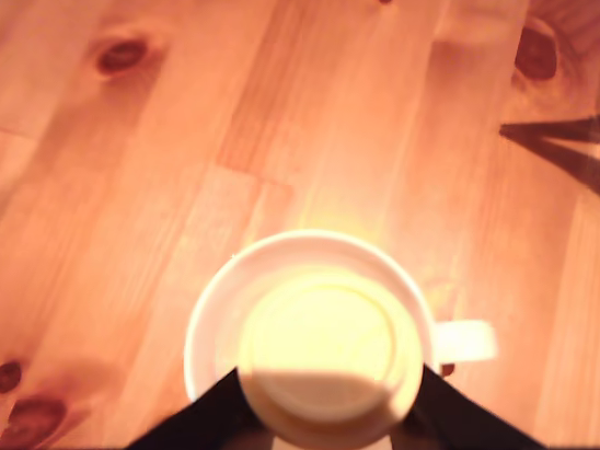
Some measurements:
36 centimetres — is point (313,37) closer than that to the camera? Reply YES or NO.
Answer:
YES
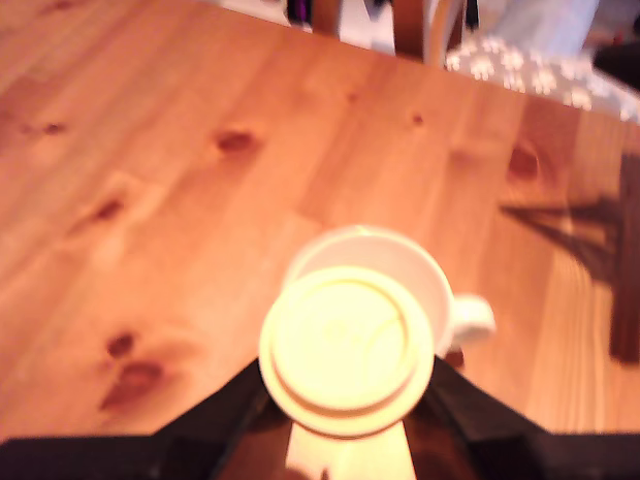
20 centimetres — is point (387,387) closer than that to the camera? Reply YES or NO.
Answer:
YES
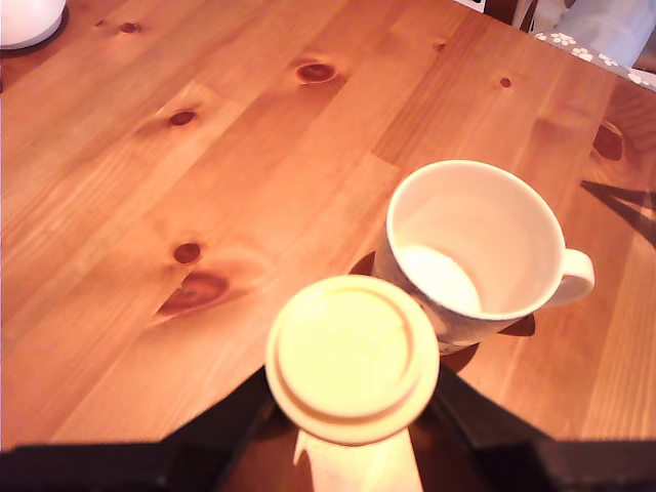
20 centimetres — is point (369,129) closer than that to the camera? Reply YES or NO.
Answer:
NO
